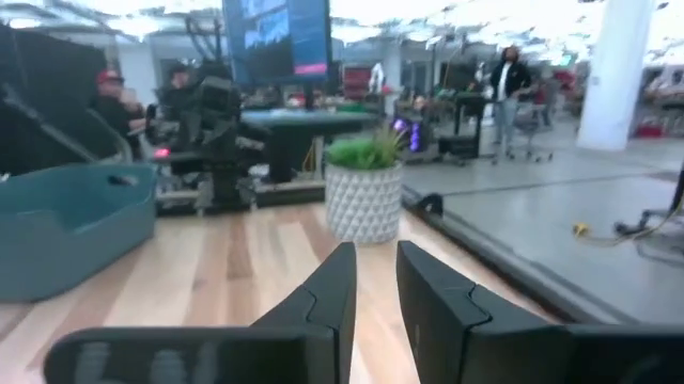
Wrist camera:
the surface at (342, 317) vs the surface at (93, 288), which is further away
surface at (93, 288)

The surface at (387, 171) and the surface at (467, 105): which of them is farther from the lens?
surface at (467, 105)

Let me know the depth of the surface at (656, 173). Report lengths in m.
4.40

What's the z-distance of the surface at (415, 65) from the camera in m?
5.04

